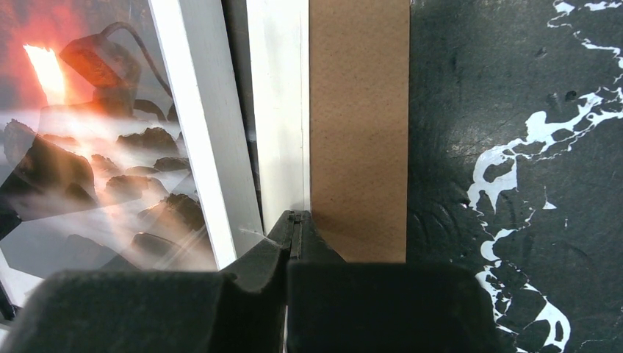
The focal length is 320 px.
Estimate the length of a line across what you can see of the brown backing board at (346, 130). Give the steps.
Physical size ≈ 3.9 cm
Opposite edges: (311, 130), (408, 130)
Apparent size = 408 - 311 = 97 px
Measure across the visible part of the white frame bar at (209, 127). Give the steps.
Physical size ≈ 2.5 cm
Opposite edges: (184, 134), (241, 119)
Apparent size = sqrt((241 - 184)^2 + (134 - 119)^2) = 59 px
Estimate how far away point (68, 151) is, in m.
0.190
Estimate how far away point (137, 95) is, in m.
0.156
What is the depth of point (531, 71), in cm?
10.4
